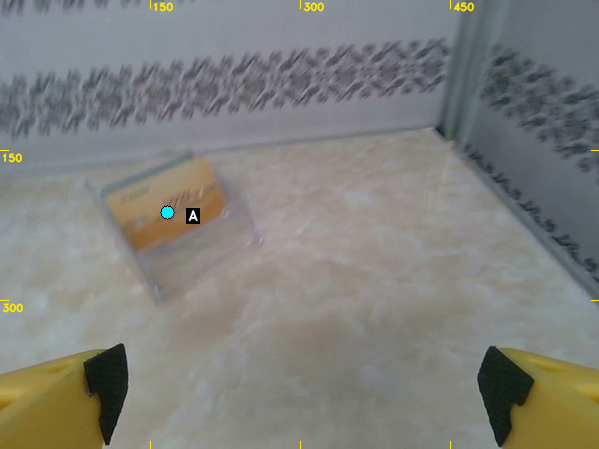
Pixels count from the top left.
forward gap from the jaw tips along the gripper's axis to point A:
225 millimetres
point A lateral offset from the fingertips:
left 115 millimetres
